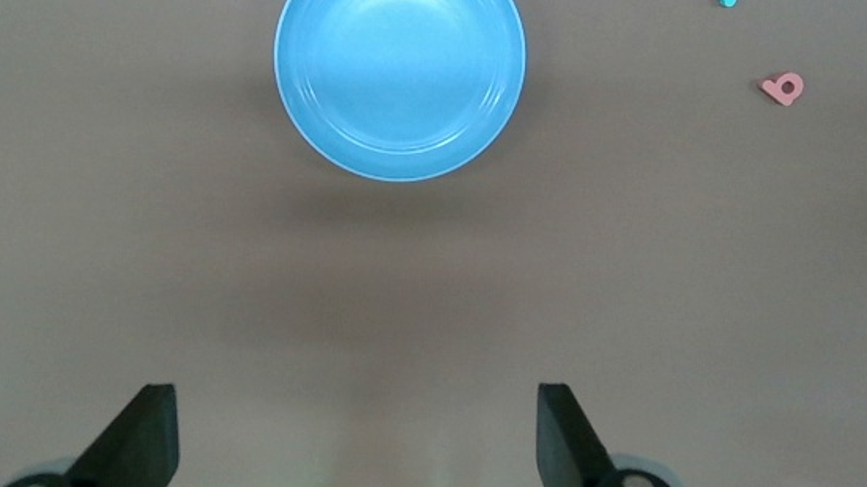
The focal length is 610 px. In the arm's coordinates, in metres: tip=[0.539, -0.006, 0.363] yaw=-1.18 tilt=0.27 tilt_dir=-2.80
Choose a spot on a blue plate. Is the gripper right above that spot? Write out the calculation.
Blue plate: pixel (401, 48)
Spot straight below the gripper: (388, 88)
Error right in the image ≈ 0.011 m
Error up in the image ≈ 0.032 m
Image right, in the arm's axes = (cos(yaw), sin(yaw)) = (cos(-1.18), sin(-1.18)) = (0.381, -0.925)
Image up, in the arm's axes = (-sin(yaw), cos(yaw)) = (0.925, 0.381)
Move = error right × image right + error up × image up = 0.011 × (0.381, -0.925) + 0.032 × (0.925, 0.381) = (0.034, 0.002) m
New position = tip + move = (0.539, -0.006) + (0.034, 0.002) = (0.573, -0.004) m
Distance to move = √(0.034² + 0.002²) = 0.034 m
Lined up (within 0.02 m)? 0.034 ≥ 0.02, so no
